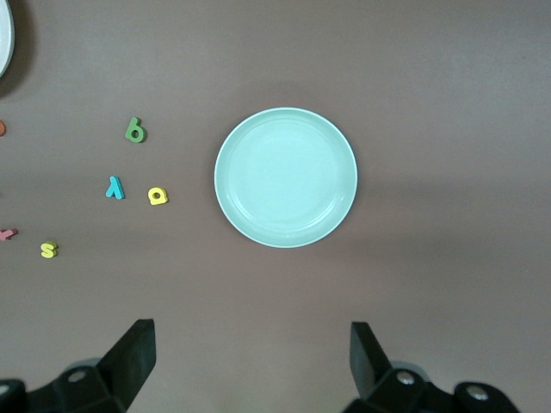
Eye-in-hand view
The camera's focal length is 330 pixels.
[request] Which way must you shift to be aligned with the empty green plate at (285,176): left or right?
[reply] right
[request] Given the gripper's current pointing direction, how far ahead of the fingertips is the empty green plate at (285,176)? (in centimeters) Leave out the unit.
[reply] 33.0
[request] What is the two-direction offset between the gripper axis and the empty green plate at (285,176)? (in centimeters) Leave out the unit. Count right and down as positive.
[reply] 2.5, -6.7
